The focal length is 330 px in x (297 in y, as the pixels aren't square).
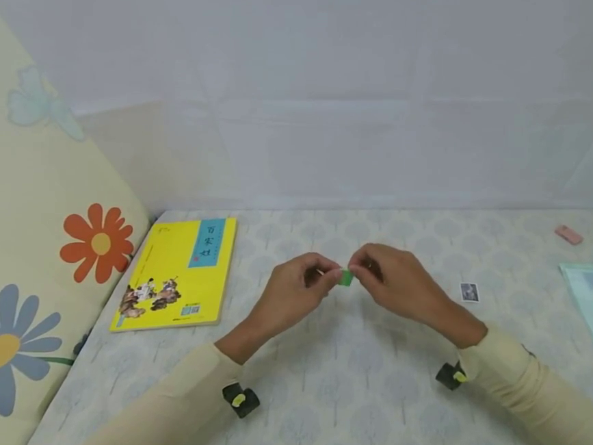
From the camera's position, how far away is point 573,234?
0.571 metres

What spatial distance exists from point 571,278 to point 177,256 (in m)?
0.695

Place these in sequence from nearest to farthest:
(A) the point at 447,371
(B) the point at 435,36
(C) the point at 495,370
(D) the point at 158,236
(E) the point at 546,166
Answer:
1. (C) the point at 495,370
2. (A) the point at 447,371
3. (B) the point at 435,36
4. (E) the point at 546,166
5. (D) the point at 158,236

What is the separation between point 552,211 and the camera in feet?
2.011

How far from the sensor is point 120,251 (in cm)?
65.5

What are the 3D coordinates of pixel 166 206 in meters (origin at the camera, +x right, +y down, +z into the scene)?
(-0.264, -0.036, 0.730)

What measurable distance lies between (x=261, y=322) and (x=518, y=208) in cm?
57.0

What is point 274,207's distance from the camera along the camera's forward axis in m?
0.712

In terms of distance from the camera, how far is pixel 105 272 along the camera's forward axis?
616 millimetres

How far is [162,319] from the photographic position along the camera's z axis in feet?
1.828

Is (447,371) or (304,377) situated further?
(304,377)

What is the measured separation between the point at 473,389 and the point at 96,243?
24.77 inches

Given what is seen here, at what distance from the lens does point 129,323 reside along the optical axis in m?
0.558

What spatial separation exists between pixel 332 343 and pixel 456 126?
1.429 ft

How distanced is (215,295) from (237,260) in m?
0.089

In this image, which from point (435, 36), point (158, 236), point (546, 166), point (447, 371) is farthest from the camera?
point (158, 236)

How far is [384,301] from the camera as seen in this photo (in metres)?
0.395

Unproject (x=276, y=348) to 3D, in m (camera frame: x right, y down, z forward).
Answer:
(-0.028, 0.205, 0.502)

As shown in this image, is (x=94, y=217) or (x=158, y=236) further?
(x=158, y=236)

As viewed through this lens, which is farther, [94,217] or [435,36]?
[94,217]

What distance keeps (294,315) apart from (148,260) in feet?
1.195

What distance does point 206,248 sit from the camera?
0.648 m

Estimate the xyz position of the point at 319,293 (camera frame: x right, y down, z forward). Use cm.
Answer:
(2.9, 9.7, 41.5)
